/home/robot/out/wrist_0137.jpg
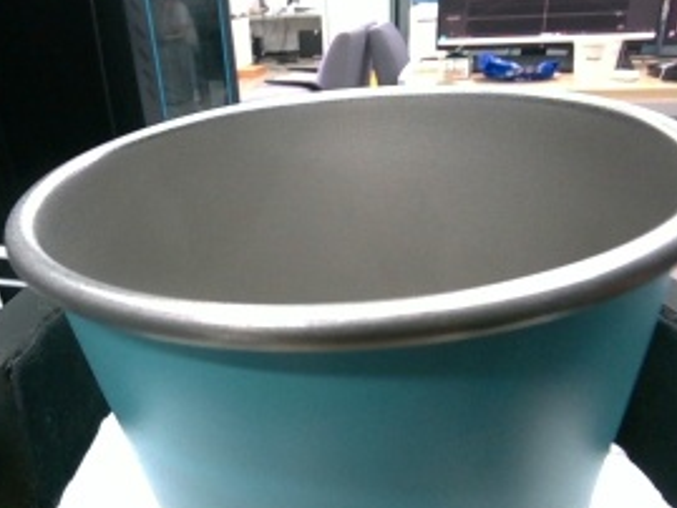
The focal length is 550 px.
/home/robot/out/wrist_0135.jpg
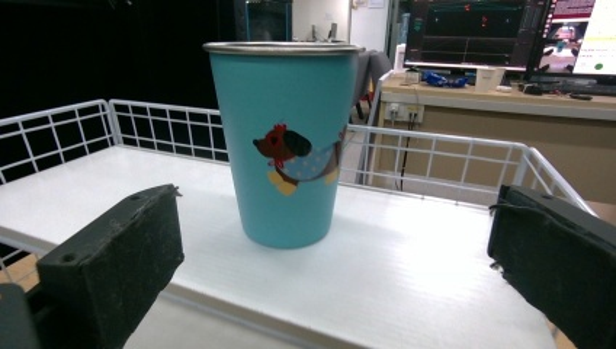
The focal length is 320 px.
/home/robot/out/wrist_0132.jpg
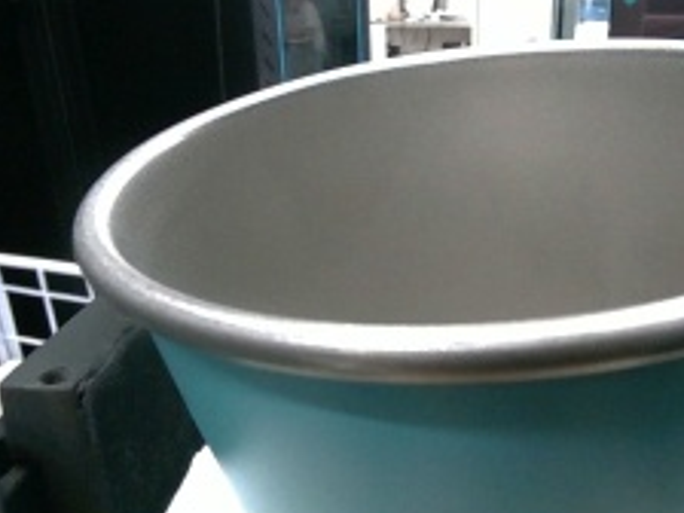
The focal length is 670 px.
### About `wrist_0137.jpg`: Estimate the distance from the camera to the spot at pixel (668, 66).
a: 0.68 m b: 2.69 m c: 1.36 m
c

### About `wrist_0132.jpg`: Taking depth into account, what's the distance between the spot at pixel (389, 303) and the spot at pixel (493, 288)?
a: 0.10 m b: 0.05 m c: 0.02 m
c

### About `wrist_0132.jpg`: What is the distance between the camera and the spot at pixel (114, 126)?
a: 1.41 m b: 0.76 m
a

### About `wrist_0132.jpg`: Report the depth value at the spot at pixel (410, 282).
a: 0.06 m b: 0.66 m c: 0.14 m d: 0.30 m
c

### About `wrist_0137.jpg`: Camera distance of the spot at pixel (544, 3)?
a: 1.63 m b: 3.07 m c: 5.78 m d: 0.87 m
a

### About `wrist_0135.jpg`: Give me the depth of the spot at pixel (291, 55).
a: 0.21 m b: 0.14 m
b

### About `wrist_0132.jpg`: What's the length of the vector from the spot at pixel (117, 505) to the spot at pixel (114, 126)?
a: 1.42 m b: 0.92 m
a

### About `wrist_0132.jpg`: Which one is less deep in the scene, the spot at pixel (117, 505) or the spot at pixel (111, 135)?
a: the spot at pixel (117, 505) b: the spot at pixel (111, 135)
a

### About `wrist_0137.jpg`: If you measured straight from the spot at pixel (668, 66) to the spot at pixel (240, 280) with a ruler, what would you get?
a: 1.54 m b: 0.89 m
a

